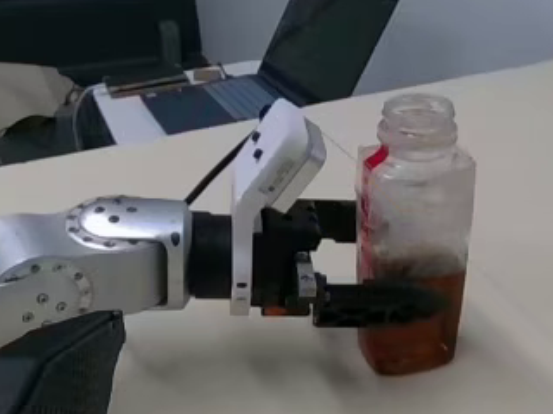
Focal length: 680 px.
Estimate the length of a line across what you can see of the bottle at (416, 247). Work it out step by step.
Actual size ≈ 15.5 cm
Edge pixels: (416, 94), (416, 371)
Size in the image = 371 − 94 = 277 px
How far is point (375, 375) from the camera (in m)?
0.393
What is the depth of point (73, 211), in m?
0.339
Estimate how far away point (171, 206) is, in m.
0.348
